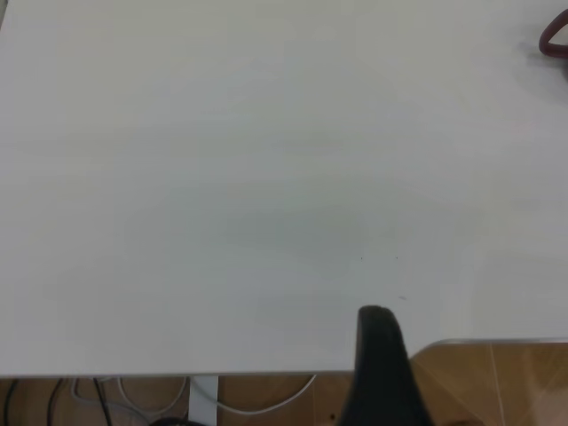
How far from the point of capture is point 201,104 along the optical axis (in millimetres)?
559

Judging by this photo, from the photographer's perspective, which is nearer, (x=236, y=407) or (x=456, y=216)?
(x=456, y=216)

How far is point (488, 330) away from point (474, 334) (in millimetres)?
13

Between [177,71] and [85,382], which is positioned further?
[85,382]

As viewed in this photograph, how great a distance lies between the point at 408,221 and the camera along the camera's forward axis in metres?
0.504

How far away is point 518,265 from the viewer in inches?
19.11

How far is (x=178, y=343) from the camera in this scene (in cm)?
45.9

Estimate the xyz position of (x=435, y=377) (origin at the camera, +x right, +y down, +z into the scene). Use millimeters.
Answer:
(321, 350, 1211)

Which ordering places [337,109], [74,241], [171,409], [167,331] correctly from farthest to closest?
[171,409] > [337,109] > [74,241] > [167,331]

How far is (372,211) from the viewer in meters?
0.508

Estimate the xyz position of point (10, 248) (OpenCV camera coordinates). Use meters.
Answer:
(-0.252, 0.027, 0.495)

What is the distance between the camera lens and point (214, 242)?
496 millimetres

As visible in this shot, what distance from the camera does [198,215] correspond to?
0.508 metres

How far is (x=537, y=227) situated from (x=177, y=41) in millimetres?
412

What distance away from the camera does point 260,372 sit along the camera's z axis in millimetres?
448

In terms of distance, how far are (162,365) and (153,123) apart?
0.240 metres

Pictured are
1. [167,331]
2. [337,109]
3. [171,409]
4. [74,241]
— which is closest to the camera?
[167,331]

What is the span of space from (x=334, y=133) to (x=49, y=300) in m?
0.305

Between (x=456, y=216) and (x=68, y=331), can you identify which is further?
(x=456, y=216)

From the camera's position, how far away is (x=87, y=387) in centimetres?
122.7

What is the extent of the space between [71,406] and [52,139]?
86.4 cm

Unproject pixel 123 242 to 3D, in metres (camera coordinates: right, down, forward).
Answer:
(-0.151, 0.021, 0.497)

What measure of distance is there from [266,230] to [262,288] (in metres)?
0.056
